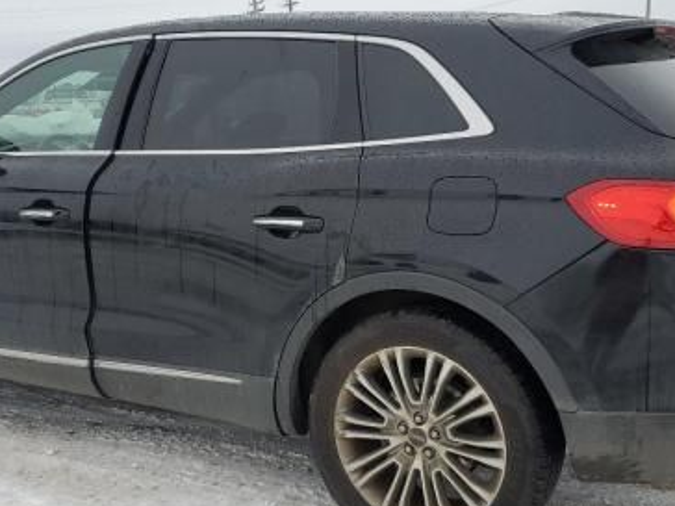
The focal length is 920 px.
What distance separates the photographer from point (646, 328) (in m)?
2.50

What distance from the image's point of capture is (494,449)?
2.73 m

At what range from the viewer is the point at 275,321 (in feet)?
10.0

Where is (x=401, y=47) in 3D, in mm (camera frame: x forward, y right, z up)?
(2994, 204, 660)

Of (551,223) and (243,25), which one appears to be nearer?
(551,223)

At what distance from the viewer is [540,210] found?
259cm

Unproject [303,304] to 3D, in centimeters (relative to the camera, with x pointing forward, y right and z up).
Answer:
(298, -11, -17)

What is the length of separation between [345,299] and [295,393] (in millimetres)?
440

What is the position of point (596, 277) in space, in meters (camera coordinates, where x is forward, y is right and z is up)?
(2.52, 0.70, -0.07)

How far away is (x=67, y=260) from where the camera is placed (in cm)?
349

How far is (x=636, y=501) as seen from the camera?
3407 mm

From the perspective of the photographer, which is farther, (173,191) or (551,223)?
(173,191)

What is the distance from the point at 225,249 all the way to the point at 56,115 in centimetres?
112

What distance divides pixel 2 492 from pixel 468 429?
5.87 feet

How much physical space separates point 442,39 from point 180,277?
1199 mm

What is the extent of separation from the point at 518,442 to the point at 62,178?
6.49 ft

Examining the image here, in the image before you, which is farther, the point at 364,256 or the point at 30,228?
the point at 30,228

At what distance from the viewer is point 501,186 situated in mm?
2661

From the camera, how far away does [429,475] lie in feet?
9.38

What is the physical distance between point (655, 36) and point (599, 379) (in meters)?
1.26

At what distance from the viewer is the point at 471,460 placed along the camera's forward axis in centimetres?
279
